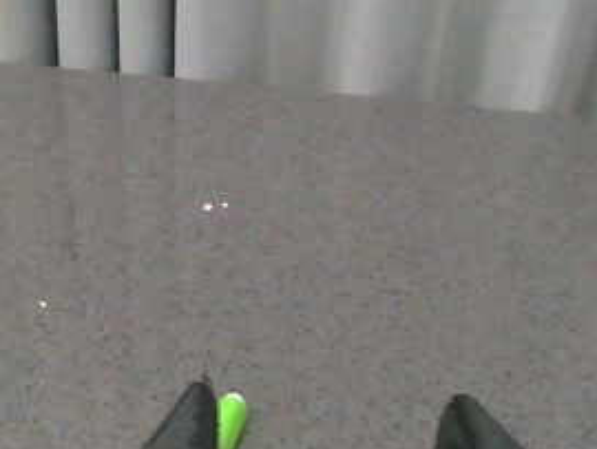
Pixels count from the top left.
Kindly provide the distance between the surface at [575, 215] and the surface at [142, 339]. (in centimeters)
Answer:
about 30.7cm
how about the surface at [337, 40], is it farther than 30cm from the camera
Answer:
yes
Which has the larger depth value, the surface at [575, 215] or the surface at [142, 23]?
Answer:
the surface at [142, 23]
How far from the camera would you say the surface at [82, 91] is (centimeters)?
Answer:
about 70.6cm
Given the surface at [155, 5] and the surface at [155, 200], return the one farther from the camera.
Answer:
the surface at [155, 5]
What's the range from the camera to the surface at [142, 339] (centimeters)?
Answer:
about 45.8cm
